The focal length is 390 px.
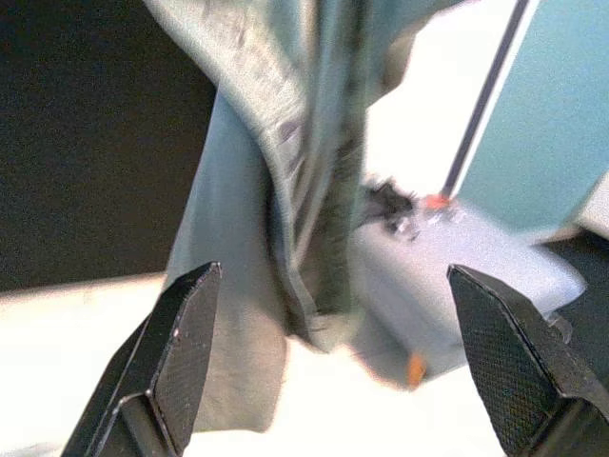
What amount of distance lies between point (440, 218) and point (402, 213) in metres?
0.120

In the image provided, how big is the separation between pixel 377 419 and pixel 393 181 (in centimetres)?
65.6

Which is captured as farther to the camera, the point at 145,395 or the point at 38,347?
the point at 38,347

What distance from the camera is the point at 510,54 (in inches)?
44.87

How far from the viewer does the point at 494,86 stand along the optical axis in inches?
46.11

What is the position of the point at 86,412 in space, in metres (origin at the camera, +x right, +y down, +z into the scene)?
(-0.037, 0.032, 0.065)

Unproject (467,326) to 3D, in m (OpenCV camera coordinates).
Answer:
(0.044, 0.027, 0.103)

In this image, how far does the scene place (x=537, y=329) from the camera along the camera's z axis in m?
0.080

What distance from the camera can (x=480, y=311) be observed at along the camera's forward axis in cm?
9.5

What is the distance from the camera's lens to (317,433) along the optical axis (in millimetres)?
856

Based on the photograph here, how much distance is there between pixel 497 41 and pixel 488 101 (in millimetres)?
174

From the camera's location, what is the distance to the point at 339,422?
2.901 feet

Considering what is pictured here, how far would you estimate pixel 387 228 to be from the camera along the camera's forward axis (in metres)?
0.983

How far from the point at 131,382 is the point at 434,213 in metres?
1.097

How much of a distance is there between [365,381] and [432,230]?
0.424 meters

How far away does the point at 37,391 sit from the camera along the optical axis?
0.821 metres

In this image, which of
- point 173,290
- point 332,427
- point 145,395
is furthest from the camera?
point 332,427

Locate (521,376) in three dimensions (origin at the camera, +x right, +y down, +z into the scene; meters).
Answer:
(0.044, 0.030, 0.076)

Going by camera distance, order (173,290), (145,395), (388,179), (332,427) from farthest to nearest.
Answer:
(388,179)
(332,427)
(173,290)
(145,395)

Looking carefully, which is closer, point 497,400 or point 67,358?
point 497,400

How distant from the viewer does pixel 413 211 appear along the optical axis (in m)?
1.075

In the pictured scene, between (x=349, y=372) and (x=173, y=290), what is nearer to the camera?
(x=173, y=290)

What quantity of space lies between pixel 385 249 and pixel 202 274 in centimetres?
86.2
